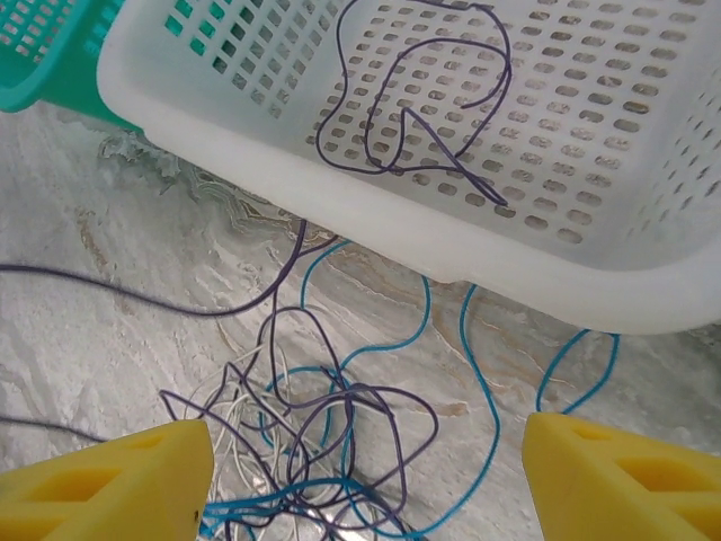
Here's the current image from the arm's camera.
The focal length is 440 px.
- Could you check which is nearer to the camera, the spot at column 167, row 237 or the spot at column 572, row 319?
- The spot at column 572, row 319.
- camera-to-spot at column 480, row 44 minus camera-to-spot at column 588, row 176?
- 1.4 inches.
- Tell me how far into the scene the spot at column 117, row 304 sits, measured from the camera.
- 12.2 inches.
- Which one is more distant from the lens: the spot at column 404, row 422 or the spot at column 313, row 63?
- The spot at column 313, row 63.
